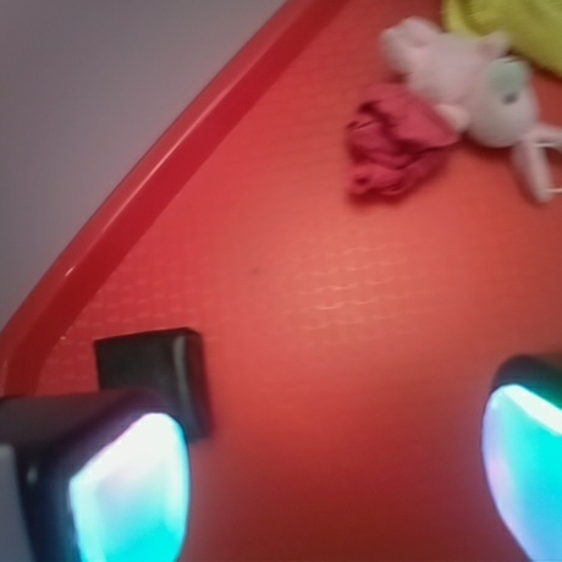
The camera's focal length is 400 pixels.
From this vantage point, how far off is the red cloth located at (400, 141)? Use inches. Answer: 6.4 in
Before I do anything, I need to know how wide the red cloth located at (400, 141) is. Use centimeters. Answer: 4.6 cm
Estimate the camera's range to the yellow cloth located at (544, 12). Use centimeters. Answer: 19.0 cm
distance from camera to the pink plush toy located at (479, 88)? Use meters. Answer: 0.175 m
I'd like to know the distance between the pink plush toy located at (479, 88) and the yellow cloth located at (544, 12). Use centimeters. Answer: 6.6 cm
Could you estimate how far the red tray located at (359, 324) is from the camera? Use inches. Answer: 7.3 in
